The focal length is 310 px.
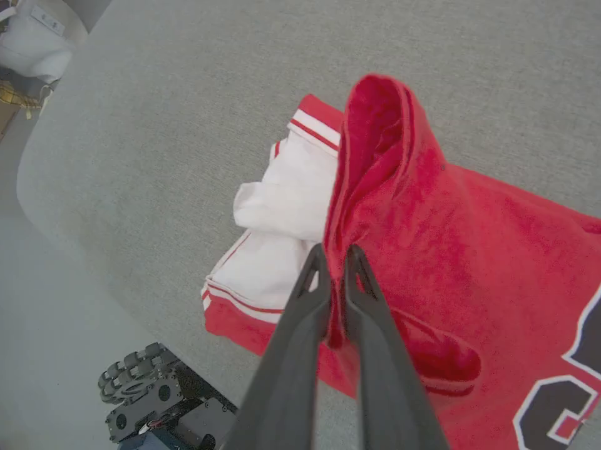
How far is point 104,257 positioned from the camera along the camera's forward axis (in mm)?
350

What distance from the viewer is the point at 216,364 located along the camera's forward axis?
0.874 feet

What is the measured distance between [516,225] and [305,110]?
0.531ft

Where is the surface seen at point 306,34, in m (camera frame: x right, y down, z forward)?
(0.006, -0.177, 0.286)

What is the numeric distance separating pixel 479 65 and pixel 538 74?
1.56 inches

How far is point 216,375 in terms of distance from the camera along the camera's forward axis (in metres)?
0.27

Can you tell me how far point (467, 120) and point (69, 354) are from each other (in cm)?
106.8

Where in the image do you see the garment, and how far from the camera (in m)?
[487, 250], 0.146 m

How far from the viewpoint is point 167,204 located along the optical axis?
0.31m

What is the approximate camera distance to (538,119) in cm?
19.1

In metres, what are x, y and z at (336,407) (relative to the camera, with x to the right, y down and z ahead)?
(0.026, 0.128, 0.214)

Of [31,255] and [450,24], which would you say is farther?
[31,255]

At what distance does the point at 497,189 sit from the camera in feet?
0.52

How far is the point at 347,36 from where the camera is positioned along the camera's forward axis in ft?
0.88

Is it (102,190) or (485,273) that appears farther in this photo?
(102,190)

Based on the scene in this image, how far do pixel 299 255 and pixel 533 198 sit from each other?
14.8cm

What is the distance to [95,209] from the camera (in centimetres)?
36.8

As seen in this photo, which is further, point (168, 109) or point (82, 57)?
point (82, 57)
